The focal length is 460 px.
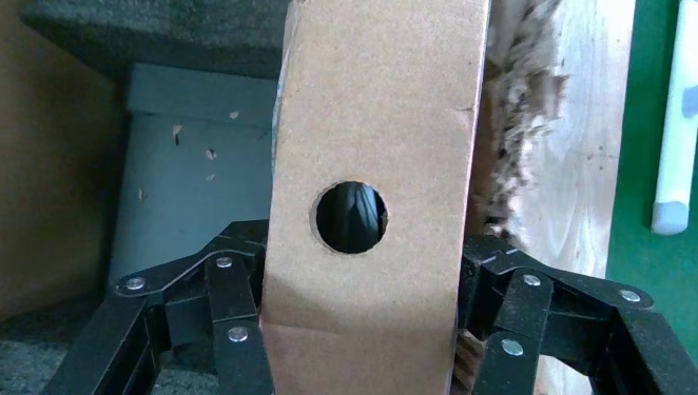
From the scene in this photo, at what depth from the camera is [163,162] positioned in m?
0.353

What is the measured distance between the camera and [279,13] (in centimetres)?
29.3

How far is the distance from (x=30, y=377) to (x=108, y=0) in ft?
0.808

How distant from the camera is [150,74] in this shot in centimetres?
34.7

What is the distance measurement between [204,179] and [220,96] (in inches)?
2.62

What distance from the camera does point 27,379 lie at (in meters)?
0.275

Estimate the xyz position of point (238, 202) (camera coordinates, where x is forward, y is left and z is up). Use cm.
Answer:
(35.8, 8.7, -0.4)

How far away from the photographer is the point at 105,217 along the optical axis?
0.377 meters

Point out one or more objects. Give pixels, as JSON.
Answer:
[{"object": "box", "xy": [371, 149]}]

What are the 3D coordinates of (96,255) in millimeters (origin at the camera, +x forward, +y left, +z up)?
(377, 216, -50)

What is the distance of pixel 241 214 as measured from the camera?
358 mm

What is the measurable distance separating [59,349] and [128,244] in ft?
0.323

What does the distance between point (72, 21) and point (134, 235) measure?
0.530ft

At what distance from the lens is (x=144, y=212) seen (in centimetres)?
35.4

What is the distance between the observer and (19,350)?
275 mm
